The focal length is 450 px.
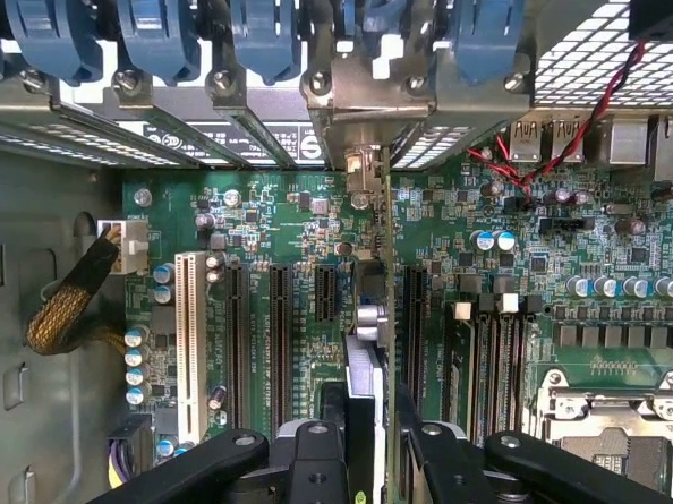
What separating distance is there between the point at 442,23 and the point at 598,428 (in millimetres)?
200

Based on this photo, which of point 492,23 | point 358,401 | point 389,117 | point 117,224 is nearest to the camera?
point 492,23

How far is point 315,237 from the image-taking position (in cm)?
20.5

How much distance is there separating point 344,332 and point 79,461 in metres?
0.12

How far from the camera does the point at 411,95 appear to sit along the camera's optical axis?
9.5 centimetres

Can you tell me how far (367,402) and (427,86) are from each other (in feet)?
0.29

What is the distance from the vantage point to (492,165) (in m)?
0.20

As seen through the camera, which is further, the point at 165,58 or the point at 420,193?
the point at 420,193

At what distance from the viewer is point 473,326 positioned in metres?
0.20

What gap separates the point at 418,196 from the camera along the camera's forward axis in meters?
0.20

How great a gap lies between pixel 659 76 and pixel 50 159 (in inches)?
7.97

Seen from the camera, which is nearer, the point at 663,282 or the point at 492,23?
the point at 492,23

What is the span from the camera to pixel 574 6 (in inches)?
3.18

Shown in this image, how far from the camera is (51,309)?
0.461 feet

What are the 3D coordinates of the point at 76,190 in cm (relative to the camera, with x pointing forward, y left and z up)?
(18.3, 10.7, 2.5)

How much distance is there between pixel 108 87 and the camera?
98 millimetres

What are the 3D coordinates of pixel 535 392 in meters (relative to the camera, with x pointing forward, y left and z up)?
(0.209, -0.094, -0.066)
